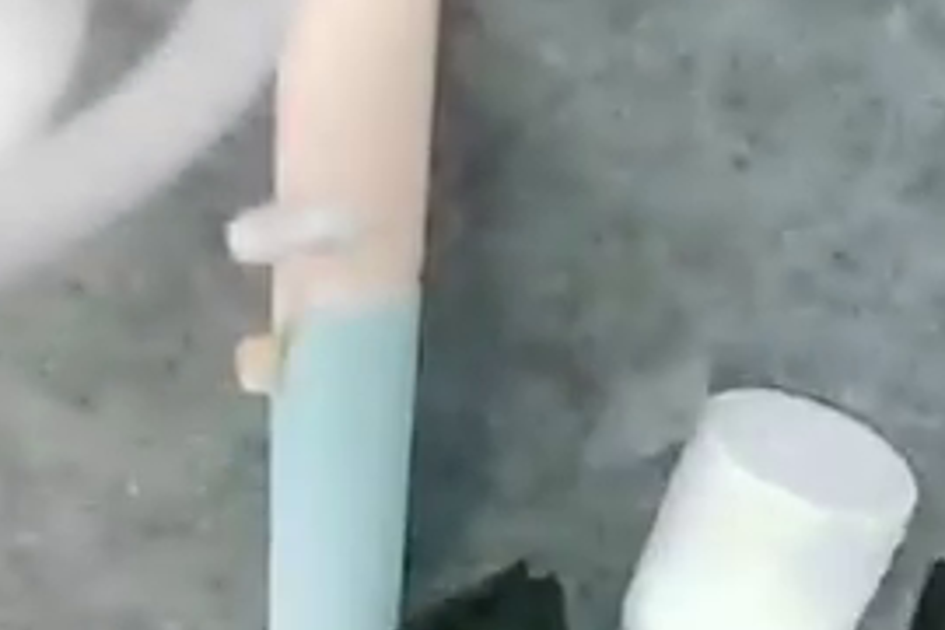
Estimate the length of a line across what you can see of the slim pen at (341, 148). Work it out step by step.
True size ≈ 1.2 cm
Endpoints: (279, 145), (429, 153)
Apparent size = √((429 − 279)² + (153 − 145)²) = 150 px
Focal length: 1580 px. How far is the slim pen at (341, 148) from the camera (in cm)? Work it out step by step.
Depth = focal length × true size / apparent size = 1580 × 1.2 / 150 = 12.6 cm
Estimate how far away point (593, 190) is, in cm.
13.4
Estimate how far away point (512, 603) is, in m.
0.127
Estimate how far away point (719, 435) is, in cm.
13.4
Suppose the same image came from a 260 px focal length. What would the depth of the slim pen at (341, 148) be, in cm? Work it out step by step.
Depth = focal length × true size / apparent size = 260 × 1.2 / 150 = 2.1 cm
